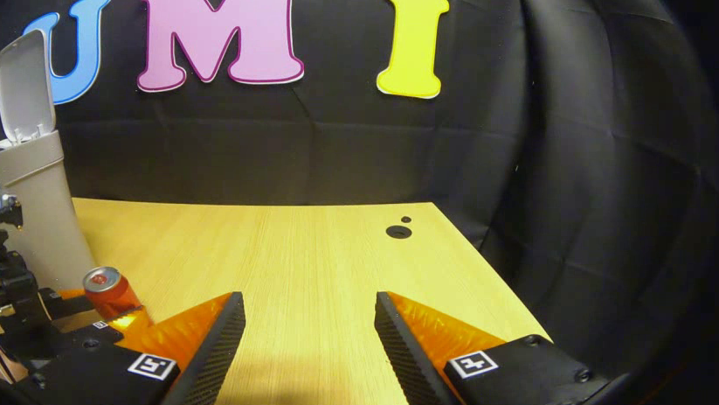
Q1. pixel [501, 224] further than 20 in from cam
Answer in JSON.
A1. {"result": true}

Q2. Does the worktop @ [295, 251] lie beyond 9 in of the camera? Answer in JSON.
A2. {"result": true}

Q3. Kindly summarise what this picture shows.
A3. The picture shows a two-fingered gripper above a wooden table, with a red can and a pale open-lidded bin to the left and colourful letters on a black backdrop.

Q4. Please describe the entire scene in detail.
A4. A gripper with two dark, ridged fingers and orange inner sections extends over a light wooden table. A red can and a pale bin with a raised lid are on the left, and part of another dark mechanical device is visible at the left edge. Behind the table hangs a black cloth decorated with large colourful letters.

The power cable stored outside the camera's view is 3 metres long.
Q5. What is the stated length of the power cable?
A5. 3 metres

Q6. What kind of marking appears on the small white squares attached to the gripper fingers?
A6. The white squares bear black, blocky patterns resembling fiducial markers.

